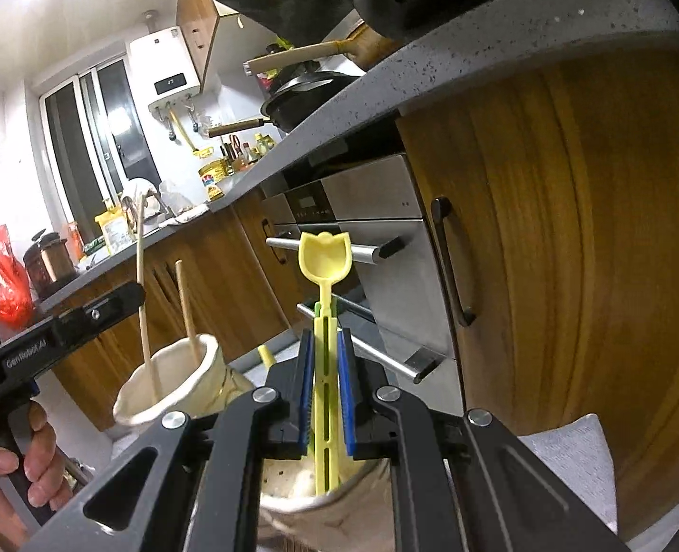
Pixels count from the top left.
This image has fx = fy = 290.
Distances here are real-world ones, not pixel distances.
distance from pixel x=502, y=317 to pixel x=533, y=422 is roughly 16.8cm
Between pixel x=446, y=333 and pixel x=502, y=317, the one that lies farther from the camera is pixel x=446, y=333.
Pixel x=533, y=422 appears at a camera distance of 28.4cm.
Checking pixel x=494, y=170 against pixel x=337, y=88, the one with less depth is pixel x=494, y=170.
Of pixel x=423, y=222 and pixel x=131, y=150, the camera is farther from pixel x=131, y=150.
